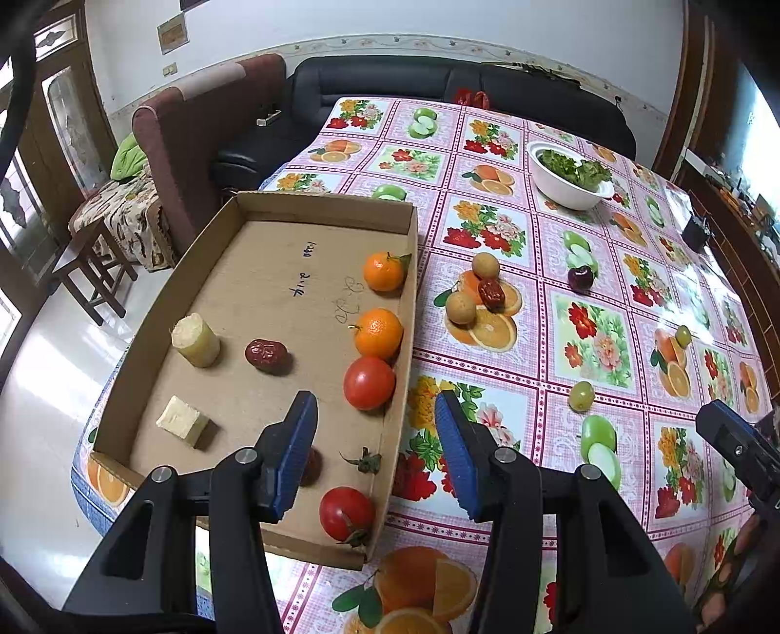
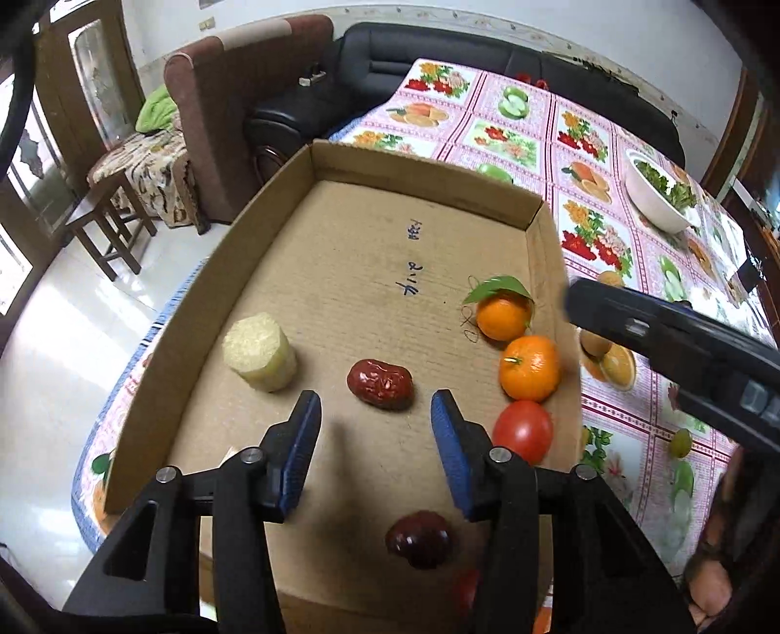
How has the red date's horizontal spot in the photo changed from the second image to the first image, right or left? left
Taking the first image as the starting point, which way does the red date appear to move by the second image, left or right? right
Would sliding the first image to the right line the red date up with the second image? yes
